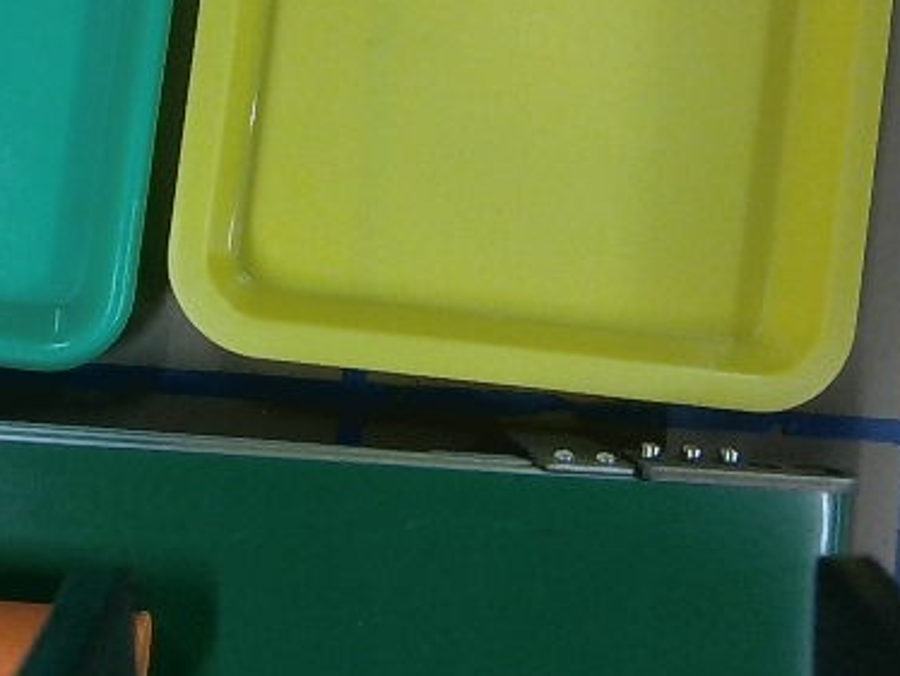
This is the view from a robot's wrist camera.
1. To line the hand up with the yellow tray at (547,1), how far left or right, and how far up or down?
right: 5.3 cm and up: 9.8 cm
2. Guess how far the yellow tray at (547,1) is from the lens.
about 44.8 cm
